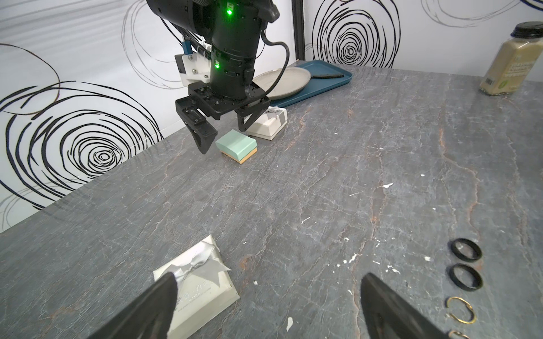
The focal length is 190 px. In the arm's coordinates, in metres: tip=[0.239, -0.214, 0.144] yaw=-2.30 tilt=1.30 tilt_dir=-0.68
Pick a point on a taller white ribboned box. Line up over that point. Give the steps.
Taller white ribboned box: pixel (269, 126)
Where the gripper would land: (296, 334)
Offset right in the image ~ -0.020 m
Offset up in the image ~ 0.321 m
Image right, in the arm's axes = (cos(yaw), sin(yaw)) = (cos(-2.30), sin(-2.30)) = (-0.666, -0.746)
Image up, in the arm's axes = (-sin(yaw), cos(yaw)) = (0.746, -0.666)
Move = offset right * image right + offset up * image up = -0.020 * (-0.666, -0.746) + 0.321 * (0.746, -0.666) = (0.253, -0.199) m
New position = tip + move = (0.239, -0.214) + (0.253, -0.199) = (0.492, -0.413) m
Length of the move = sqrt(0.253**2 + (-0.199)**2) = 0.322 m
Lined up before moving (within 0.02 m)? 0.322 >= 0.02, so no
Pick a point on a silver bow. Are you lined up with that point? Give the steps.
Silver bow: pixel (195, 262)
Where the gripper would land: (296, 334)
Offset right in the image ~ -0.104 m
Offset up in the image ~ 0.058 m
Image right, in the arm's axes = (cos(yaw), sin(yaw)) = (cos(-2.30), sin(-2.30)) = (-0.666, -0.746)
Image up, in the arm's axes = (-sin(yaw), cos(yaw)) = (0.746, -0.666)
Move = offset right * image right + offset up * image up = -0.104 * (-0.666, -0.746) + 0.058 * (0.746, -0.666) = (0.113, 0.039) m
New position = tip + move = (0.239, -0.214) + (0.113, 0.039) = (0.352, -0.175) m
Length of the move = sqrt(0.113**2 + 0.039**2) = 0.120 m
Lined up (within 0.02 m)? 0.120 >= 0.02, so no
